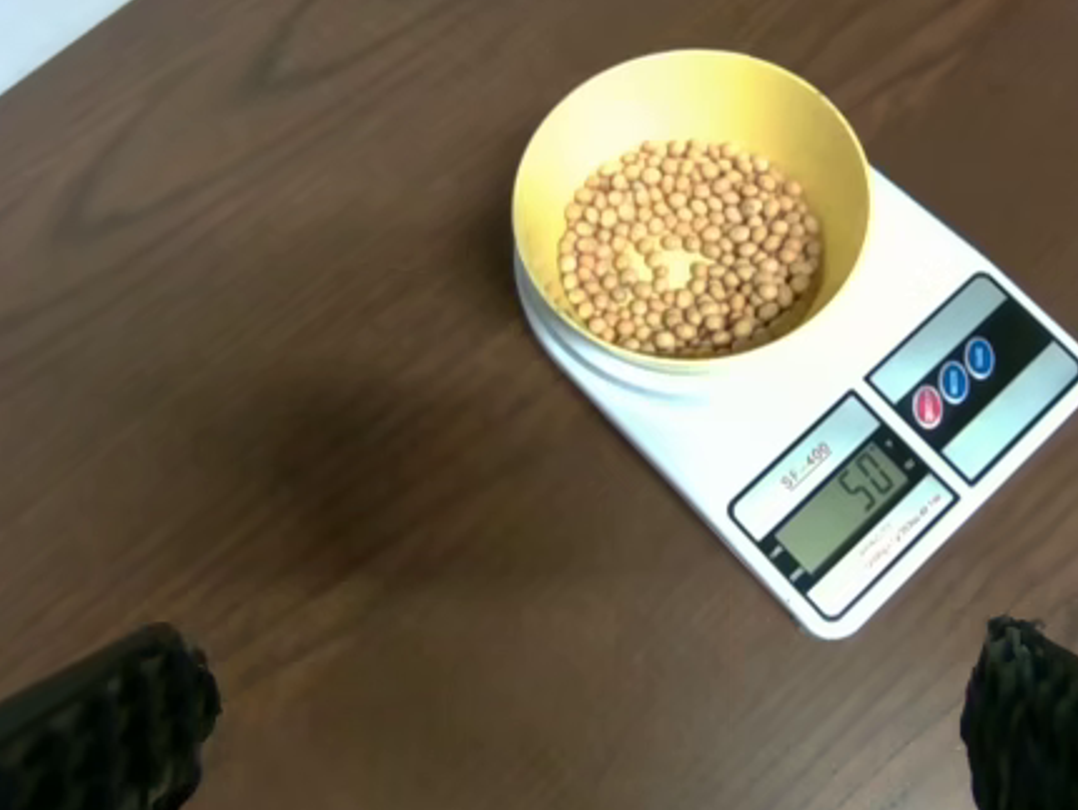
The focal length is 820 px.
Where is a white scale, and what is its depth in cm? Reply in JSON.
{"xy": [836, 455], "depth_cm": 30.1}
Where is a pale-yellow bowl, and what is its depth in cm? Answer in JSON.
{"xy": [685, 94], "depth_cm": 31.0}
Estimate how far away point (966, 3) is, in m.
0.392
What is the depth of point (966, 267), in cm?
32.0
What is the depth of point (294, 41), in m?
0.421
